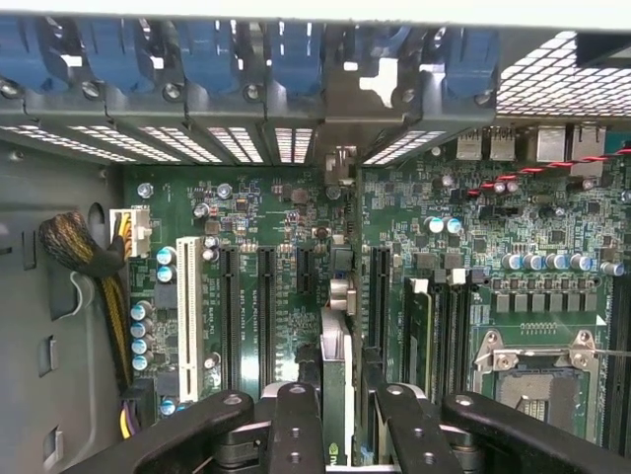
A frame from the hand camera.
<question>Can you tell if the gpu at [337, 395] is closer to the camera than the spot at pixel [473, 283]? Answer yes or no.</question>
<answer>yes</answer>
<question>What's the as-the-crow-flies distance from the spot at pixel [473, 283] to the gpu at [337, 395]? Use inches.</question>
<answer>4in</answer>
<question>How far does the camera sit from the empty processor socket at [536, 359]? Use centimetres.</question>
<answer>22cm</answer>
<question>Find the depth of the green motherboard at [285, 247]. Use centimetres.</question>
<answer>21cm</answer>
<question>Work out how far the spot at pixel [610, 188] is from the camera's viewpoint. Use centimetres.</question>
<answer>22cm</answer>
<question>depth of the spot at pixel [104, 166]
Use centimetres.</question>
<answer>19cm</answer>
